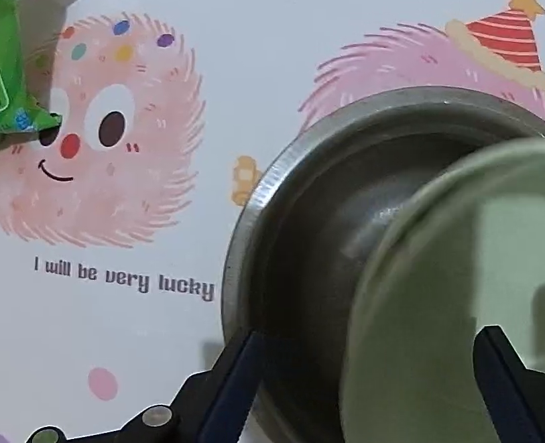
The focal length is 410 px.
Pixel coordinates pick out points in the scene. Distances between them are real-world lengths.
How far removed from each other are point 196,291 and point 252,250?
0.232 ft

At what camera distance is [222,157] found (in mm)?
225

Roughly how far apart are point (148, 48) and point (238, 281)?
0.164 meters

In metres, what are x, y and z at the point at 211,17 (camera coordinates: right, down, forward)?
(-0.044, -0.125, 0.234)

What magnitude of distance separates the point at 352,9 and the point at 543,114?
136 millimetres

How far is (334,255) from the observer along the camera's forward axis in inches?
7.85

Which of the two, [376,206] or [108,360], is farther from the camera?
[108,360]

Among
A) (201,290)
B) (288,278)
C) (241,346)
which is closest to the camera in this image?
(241,346)

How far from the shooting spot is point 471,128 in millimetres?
165

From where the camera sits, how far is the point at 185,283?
222 millimetres

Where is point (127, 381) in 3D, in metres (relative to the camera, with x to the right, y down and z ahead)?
(-0.090, 0.091, 0.221)

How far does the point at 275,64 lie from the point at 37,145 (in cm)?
16.4

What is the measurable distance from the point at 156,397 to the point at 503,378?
7.66 inches

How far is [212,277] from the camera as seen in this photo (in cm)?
22.1

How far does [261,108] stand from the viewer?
22.6cm

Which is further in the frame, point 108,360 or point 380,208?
point 108,360

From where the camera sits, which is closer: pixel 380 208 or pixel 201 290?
pixel 380 208

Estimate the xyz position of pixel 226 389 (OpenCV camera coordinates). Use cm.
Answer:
(-1.2, 3.9, 9.2)

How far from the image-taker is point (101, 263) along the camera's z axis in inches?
8.97

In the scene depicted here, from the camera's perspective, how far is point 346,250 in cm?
20.0

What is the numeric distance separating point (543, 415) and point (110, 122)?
0.250 metres

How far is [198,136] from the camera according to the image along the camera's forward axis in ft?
0.748

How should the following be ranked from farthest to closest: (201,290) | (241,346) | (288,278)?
1. (201,290)
2. (288,278)
3. (241,346)
